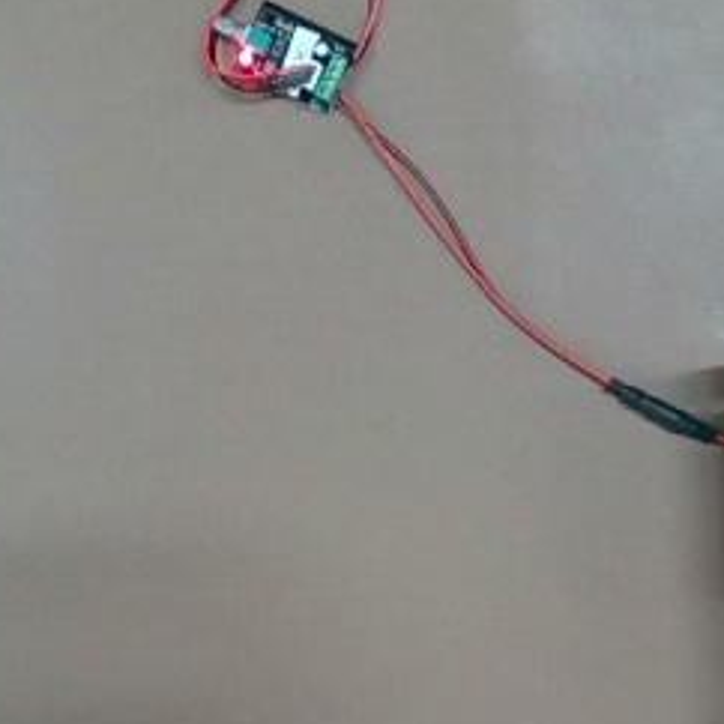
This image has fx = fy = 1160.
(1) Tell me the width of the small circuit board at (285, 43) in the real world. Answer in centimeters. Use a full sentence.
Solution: Edge to edge, the small circuit board at (285, 43) spans 3.4 cm.
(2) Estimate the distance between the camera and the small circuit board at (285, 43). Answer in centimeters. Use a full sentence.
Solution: Looking through the camera, the small circuit board at (285, 43) is about 54.0 cm away.
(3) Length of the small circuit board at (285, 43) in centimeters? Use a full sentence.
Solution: Judging from the image, the small circuit board at (285, 43) is about 4.9 cm long.
